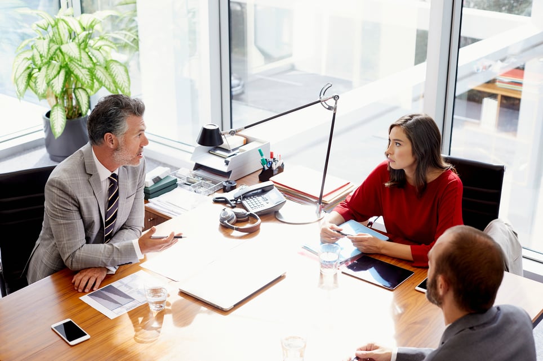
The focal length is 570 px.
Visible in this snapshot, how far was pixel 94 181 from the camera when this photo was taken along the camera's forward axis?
2498mm

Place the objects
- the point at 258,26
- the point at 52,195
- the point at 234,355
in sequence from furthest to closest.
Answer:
the point at 258,26
the point at 52,195
the point at 234,355

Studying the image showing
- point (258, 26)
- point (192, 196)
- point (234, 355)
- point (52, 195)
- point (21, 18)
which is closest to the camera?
point (234, 355)

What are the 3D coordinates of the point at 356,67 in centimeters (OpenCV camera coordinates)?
(59, -79, 396)

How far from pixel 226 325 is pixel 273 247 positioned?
62cm

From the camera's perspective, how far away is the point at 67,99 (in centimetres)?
508

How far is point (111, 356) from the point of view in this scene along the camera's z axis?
6.18ft

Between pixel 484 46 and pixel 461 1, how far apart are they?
30cm

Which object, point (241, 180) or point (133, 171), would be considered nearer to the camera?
point (133, 171)

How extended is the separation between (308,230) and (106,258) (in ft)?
3.12

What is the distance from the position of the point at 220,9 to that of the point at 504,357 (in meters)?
3.57

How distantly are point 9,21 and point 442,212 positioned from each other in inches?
173

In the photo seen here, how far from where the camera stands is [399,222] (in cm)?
275

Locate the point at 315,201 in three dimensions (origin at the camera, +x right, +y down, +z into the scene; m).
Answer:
(0.23, 0.11, 3.04)

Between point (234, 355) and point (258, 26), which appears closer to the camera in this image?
point (234, 355)

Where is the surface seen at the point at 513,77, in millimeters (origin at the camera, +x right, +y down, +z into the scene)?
(1417, -605, 3355)

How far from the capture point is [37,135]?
570cm

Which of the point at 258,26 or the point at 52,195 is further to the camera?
the point at 258,26

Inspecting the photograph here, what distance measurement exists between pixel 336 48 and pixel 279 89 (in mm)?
640

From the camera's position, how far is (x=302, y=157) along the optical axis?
14.9 feet

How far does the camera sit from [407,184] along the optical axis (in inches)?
107

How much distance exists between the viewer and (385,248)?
2.52 m

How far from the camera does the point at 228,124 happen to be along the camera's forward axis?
15.6ft
